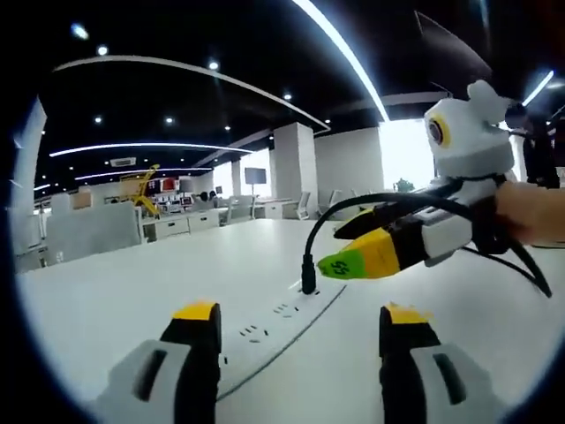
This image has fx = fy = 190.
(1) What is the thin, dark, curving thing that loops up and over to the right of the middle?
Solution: a black cable
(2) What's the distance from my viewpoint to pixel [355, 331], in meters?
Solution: 0.13 m
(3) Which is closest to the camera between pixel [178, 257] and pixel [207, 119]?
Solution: Pixel [178, 257]
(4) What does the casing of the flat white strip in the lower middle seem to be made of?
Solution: It seems to be made of white plastic.
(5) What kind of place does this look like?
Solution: an open-plan office
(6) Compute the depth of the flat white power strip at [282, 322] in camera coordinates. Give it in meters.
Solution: 0.15 m
